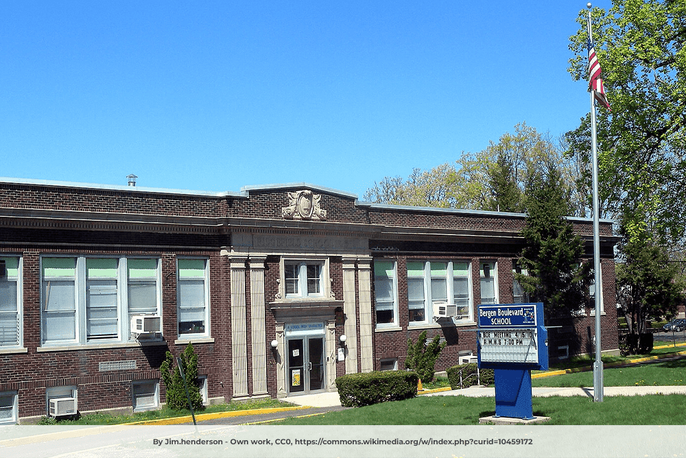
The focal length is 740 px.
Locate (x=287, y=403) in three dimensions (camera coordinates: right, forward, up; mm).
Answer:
(-1886, 24969, -5889)

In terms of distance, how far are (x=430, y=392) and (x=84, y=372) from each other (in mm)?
11713

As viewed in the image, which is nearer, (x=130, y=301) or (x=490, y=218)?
(x=130, y=301)

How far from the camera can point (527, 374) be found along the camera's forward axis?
15.9 metres

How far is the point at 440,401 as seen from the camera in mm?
20312

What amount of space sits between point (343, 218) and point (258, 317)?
521cm

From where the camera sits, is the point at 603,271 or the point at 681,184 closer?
the point at 681,184

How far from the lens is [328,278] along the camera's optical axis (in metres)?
27.9

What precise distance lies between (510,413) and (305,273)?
41.5ft

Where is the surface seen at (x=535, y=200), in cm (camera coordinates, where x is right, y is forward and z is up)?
(899, 3459, 133)

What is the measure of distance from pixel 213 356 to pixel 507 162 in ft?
147

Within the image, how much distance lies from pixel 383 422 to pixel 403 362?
1311cm

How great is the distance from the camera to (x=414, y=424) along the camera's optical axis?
16359 mm

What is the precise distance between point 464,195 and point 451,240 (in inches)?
1356

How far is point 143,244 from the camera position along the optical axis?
24.1 metres

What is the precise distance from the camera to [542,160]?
63375 mm

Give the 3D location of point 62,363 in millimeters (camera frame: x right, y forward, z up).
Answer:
(-8450, 22266, -4034)

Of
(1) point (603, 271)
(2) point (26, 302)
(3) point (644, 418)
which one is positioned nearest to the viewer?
(3) point (644, 418)

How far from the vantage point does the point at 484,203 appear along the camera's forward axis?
211 ft

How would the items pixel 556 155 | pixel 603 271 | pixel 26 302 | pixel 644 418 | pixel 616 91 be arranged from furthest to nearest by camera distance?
pixel 556 155, pixel 603 271, pixel 616 91, pixel 26 302, pixel 644 418

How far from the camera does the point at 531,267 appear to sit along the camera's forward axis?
3391 centimetres

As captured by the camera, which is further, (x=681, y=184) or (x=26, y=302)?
(x=681, y=184)

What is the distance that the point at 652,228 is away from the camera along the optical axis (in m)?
29.0
